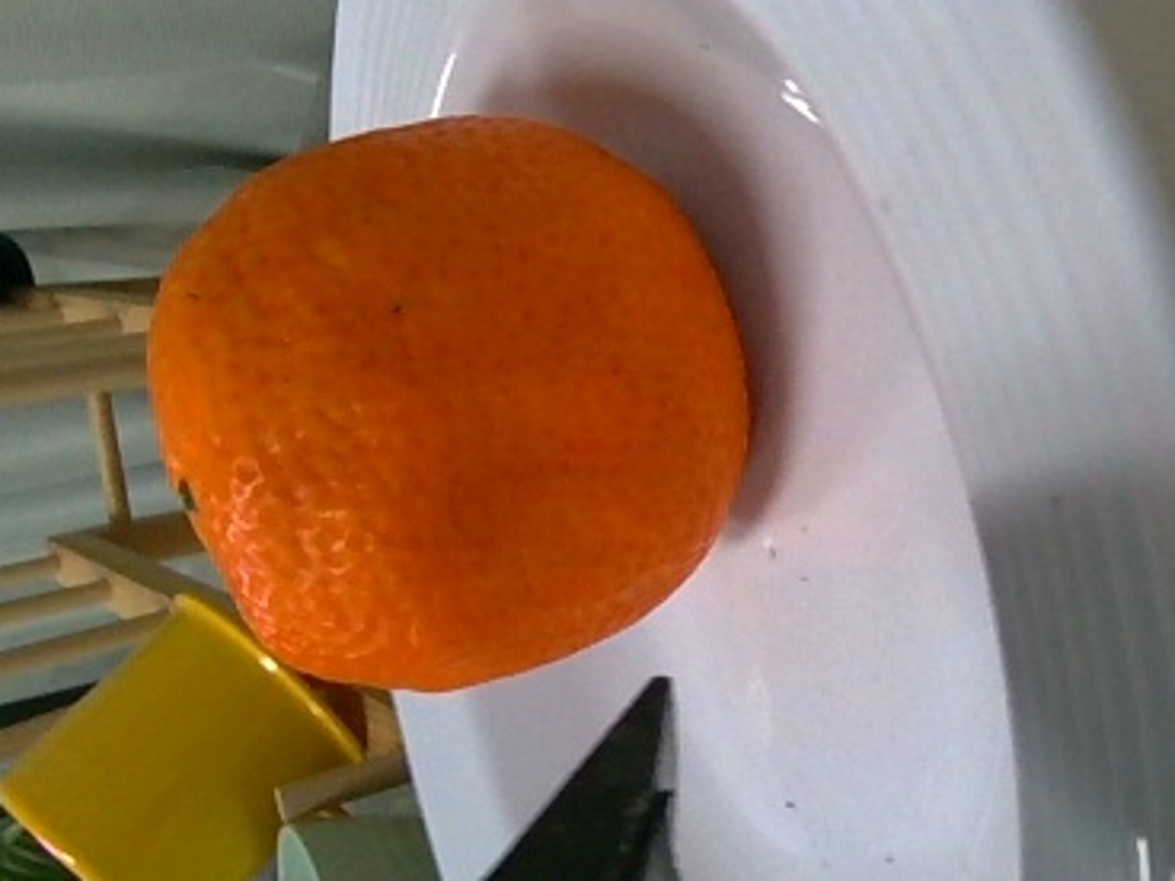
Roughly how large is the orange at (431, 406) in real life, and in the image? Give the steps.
True size ≈ 6.6 cm
Edge pixels: (173, 480), (732, 320)
Apparent size = √((732 - 173)² + (480 - 320)²) = 581 px
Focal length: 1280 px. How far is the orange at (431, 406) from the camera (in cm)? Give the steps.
Depth = focal length · true size / apparent size = 1280 · 6.6 / 581 = 14.5 cm
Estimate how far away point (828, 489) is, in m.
0.16
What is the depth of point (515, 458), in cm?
13.7
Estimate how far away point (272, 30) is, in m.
0.36
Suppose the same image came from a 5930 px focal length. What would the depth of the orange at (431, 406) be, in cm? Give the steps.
Depth = focal length · true size / apparent size = 5930 · 6.6 / 581 = 67.4 cm
